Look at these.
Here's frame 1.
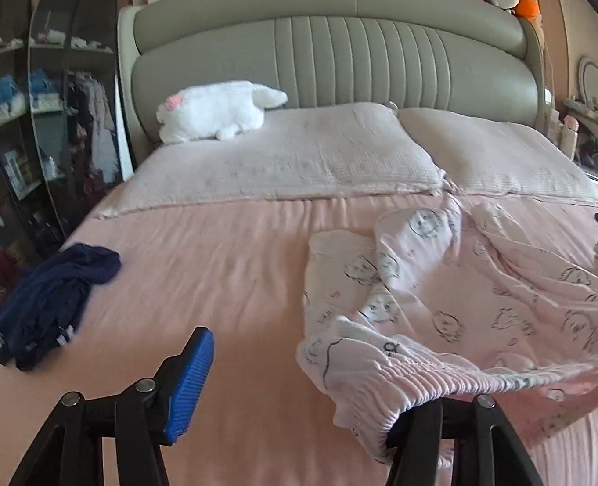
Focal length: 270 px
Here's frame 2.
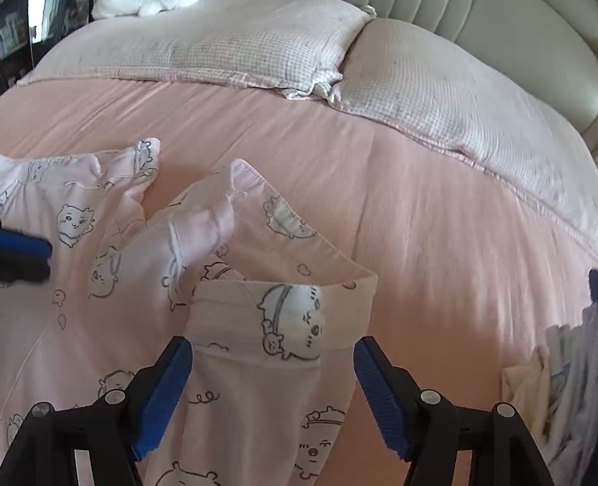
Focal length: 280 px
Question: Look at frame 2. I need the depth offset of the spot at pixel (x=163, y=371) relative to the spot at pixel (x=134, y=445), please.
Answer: My estimate is 27 mm.

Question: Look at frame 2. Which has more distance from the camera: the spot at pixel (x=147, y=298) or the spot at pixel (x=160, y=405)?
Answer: The spot at pixel (x=147, y=298).

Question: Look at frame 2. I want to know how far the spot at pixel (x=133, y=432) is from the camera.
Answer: Maybe 48 mm.

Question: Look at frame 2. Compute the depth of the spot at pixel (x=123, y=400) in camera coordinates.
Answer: I'd estimate 56 mm.

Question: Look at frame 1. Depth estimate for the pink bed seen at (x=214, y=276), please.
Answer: About 322 mm from the camera.

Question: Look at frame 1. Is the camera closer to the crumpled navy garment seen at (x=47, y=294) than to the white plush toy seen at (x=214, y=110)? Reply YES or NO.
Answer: YES.

